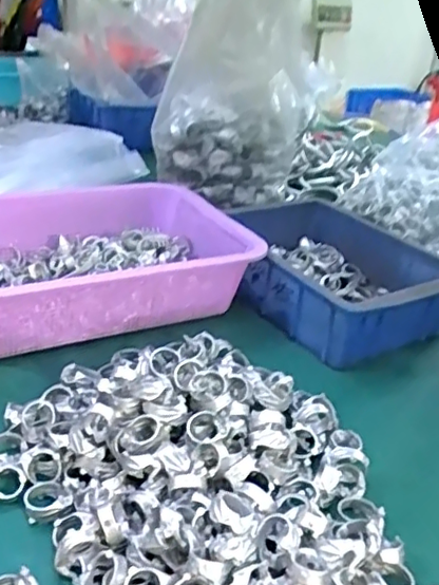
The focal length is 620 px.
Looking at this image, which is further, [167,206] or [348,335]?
[167,206]

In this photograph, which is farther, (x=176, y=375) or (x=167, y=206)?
(x=167, y=206)

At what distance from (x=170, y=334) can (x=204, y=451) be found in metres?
0.21

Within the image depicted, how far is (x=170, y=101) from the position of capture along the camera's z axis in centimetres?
78.9

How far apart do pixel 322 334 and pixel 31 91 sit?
0.93 m

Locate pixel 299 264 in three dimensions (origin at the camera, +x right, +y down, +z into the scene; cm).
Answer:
(8.9, -3.1, 69.4)

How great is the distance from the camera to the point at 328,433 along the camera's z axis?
0.47 m

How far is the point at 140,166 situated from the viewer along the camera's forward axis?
0.81 metres

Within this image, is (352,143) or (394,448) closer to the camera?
(394,448)

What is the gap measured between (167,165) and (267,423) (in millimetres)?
456

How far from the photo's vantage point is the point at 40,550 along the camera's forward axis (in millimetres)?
364

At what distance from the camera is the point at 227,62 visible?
79.8 cm

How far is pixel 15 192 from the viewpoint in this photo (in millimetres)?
678

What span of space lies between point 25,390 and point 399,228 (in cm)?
44.9

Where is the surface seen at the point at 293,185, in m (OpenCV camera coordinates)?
(0.121, -0.173, 1.013)

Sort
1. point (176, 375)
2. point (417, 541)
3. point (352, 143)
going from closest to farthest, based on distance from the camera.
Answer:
point (417, 541)
point (176, 375)
point (352, 143)

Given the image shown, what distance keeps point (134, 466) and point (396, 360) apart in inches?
12.04

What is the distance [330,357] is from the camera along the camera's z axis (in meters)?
0.57

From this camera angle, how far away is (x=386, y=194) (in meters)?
0.75

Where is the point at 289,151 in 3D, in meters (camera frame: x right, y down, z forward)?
(0.092, -0.184, 0.821)

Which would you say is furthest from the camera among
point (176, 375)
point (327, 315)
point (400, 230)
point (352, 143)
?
point (352, 143)

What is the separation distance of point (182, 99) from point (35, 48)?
0.88 m

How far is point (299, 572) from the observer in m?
0.32
